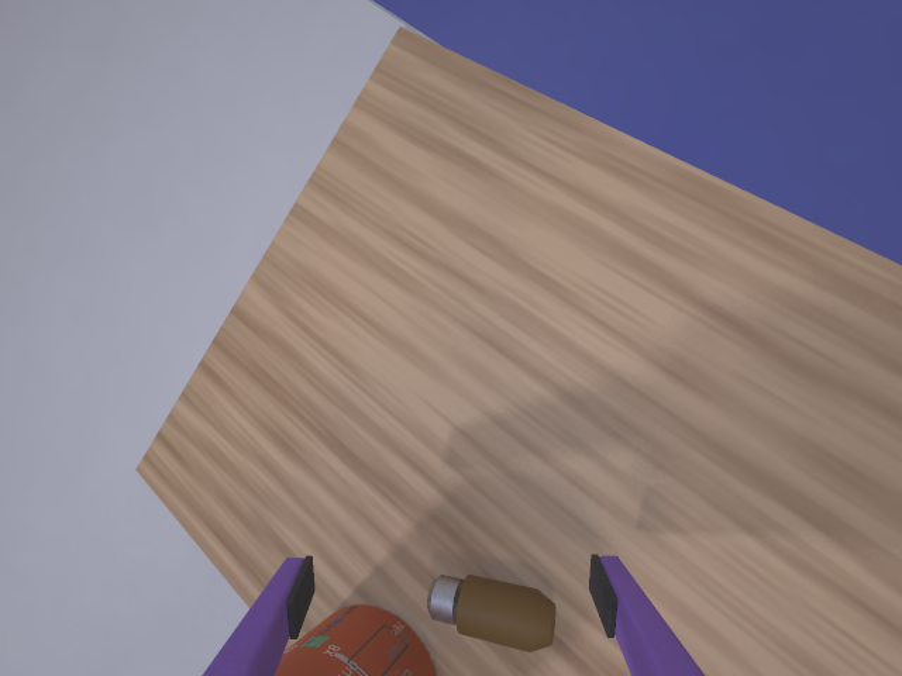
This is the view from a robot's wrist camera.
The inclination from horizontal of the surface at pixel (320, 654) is 90°.
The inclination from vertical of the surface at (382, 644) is 0°.
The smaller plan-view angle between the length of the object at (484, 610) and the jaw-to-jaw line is 4°.
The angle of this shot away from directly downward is 21°.
